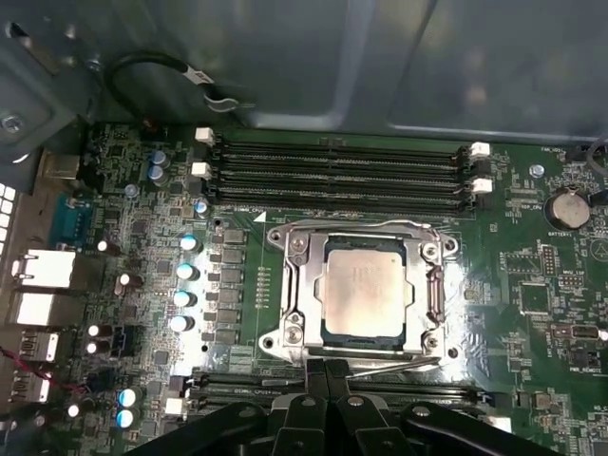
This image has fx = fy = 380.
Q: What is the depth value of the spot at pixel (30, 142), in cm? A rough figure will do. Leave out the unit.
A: 16
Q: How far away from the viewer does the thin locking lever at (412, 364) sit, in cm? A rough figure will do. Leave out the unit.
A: 19
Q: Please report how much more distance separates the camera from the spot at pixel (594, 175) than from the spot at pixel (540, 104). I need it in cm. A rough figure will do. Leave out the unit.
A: 3
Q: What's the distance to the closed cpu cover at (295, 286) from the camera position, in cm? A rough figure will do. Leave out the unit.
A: 19
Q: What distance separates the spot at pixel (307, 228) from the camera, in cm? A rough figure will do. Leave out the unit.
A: 20
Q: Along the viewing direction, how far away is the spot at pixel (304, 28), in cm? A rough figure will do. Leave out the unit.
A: 15
